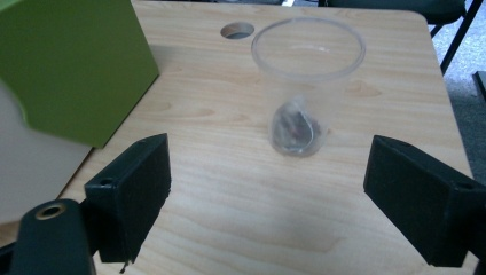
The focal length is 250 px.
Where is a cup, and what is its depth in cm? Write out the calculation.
Position in the image: (307, 48)
Endpoints: (302, 17), (325, 137)
Size in pixels = sqrt((325 - 302)**2 + (137 - 17)**2) = 122 px
Actual size ~ 9.2 cm
Distance from the camera = focal length * actual size / size in pixels = 250 * 9.2 / 122 = 18.9 cm
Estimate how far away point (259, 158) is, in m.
0.219
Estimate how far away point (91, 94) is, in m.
0.217
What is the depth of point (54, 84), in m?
0.184
